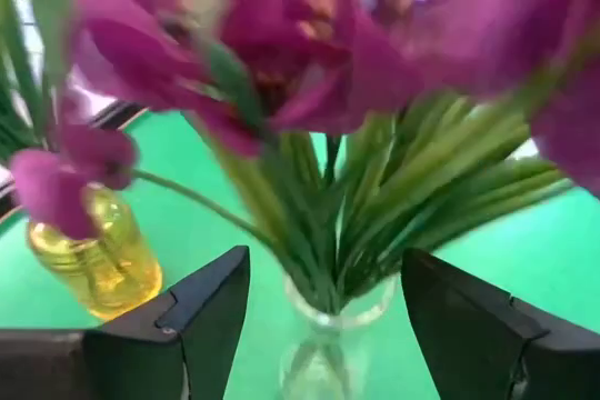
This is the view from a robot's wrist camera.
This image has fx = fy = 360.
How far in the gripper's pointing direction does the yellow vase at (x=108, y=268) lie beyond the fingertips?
0.116 metres.
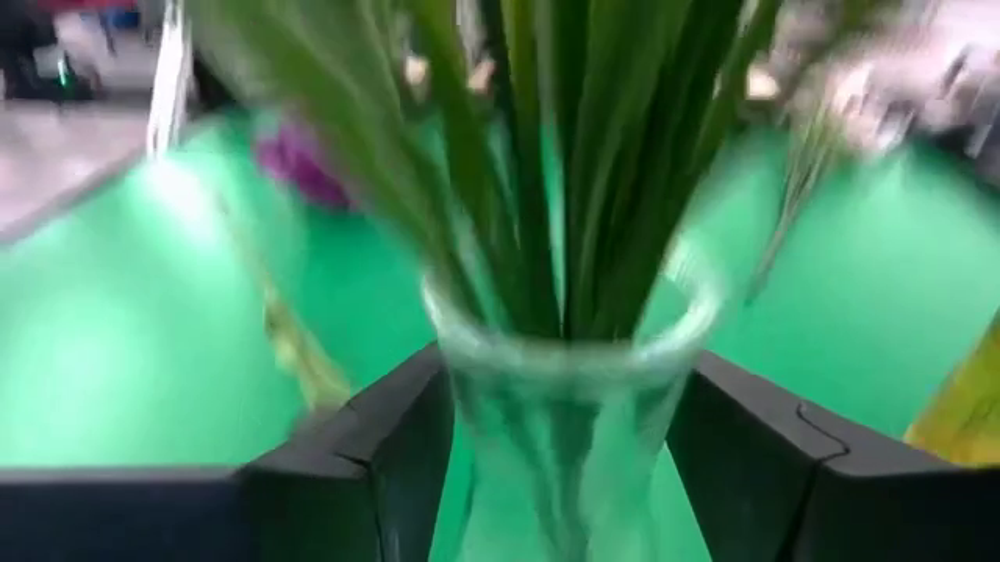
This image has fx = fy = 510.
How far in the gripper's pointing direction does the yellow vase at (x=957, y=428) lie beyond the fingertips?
0.053 metres.
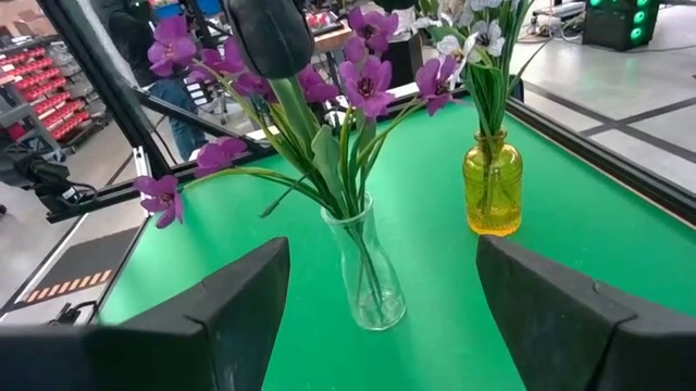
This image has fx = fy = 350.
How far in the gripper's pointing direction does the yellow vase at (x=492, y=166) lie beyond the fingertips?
0.278 metres.
